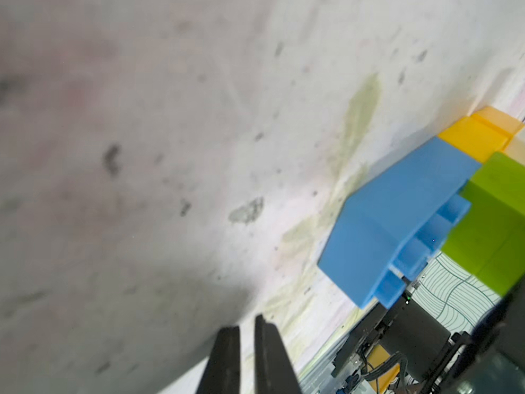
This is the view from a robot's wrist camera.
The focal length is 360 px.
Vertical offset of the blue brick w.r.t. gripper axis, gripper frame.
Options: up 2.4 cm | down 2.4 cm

up 2.4 cm

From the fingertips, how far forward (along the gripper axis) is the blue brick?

2.2 cm.

